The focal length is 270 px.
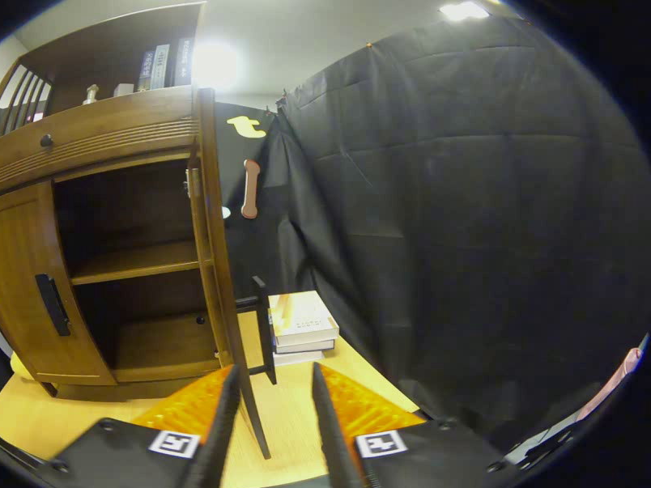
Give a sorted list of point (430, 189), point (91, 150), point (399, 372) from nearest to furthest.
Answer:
point (91, 150), point (430, 189), point (399, 372)

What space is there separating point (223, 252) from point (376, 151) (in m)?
0.923

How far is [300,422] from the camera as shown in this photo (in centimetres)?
41.9

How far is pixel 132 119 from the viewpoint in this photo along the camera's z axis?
0.306 m

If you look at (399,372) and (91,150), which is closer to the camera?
(91,150)

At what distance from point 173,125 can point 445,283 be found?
2.911ft

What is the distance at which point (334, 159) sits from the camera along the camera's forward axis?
3.770 ft

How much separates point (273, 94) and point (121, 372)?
77.81 inches

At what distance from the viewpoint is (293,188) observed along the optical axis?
1.437 metres

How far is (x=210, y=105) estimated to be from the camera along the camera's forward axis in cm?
14.1

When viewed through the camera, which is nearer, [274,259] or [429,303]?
[429,303]

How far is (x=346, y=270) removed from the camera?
1.235 metres

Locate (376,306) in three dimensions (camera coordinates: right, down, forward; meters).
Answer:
(0.226, 0.301, 1.080)

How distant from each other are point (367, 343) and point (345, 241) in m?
0.561

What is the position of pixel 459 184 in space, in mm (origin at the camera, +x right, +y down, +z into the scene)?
(421, -208, 710)

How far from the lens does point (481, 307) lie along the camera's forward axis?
0.703 m

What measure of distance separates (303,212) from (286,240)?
0.674 feet

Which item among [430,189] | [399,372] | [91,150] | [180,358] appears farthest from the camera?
[399,372]

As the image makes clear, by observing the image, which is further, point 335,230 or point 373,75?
point 335,230

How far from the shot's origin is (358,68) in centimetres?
90.8

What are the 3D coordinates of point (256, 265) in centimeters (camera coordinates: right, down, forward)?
(-35.2, 12.6, 127.9)

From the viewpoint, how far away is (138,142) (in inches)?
12.64

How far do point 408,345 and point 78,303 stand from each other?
1091 mm
